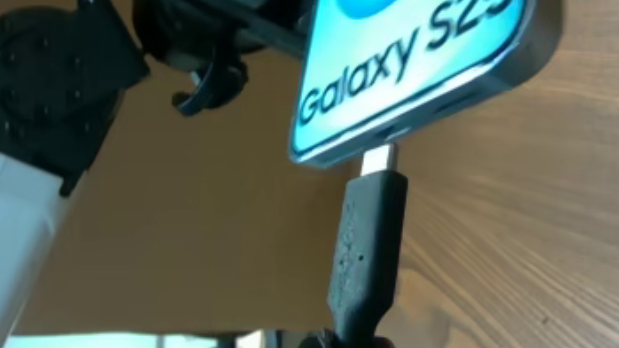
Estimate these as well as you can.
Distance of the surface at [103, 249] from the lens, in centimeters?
The surface at [103, 249] sits about 82.0 cm away.
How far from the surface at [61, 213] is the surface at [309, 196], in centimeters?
Roughly 62.1 cm.
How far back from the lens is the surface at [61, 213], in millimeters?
Depth: 267 mm.
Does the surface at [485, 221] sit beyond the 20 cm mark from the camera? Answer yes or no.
yes
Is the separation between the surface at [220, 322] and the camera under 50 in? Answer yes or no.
yes
